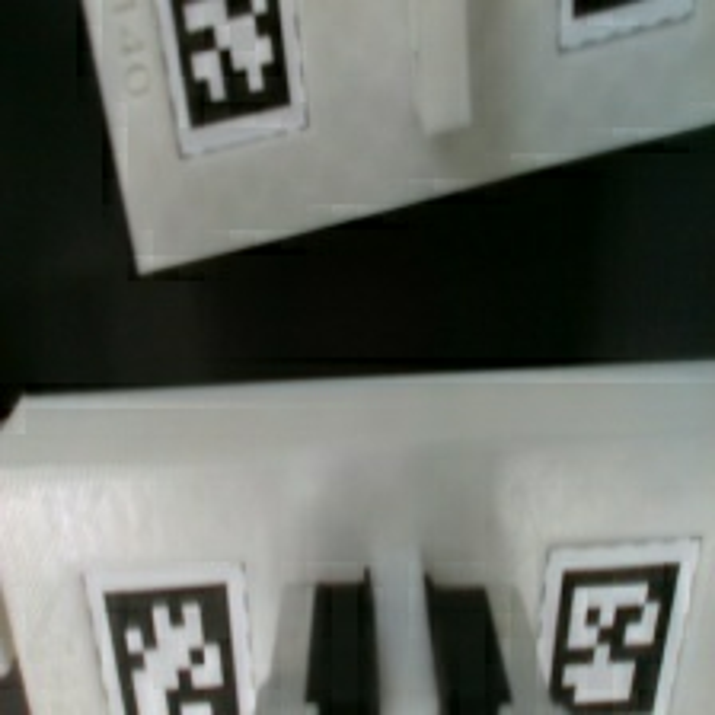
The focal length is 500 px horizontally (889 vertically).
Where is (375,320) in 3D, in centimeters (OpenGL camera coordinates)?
(0.3, 0.4, -12.3)

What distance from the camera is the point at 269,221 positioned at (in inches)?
4.09

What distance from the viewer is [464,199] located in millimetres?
116

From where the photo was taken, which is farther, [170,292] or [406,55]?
[170,292]

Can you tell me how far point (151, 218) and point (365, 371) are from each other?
0.053 metres

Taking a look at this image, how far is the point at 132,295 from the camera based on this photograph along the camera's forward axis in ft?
0.394

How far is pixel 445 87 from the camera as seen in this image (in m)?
0.081

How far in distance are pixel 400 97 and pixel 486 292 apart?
38mm

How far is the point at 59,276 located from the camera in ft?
0.388

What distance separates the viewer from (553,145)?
101 mm

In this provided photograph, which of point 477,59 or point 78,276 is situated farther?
point 78,276

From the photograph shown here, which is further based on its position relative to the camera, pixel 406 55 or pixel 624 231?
pixel 624 231

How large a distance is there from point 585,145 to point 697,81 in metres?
0.022

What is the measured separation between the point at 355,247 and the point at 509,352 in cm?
4.1

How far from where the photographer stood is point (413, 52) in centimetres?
9.6

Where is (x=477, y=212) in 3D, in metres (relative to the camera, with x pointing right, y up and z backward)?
(0.027, 0.018, -0.117)

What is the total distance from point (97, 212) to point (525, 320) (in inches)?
3.99

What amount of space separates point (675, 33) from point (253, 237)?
3.37 inches

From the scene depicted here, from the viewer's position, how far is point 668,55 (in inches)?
3.85

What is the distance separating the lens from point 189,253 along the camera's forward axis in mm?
105

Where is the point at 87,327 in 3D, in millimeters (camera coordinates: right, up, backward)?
(-66, 3, -122)
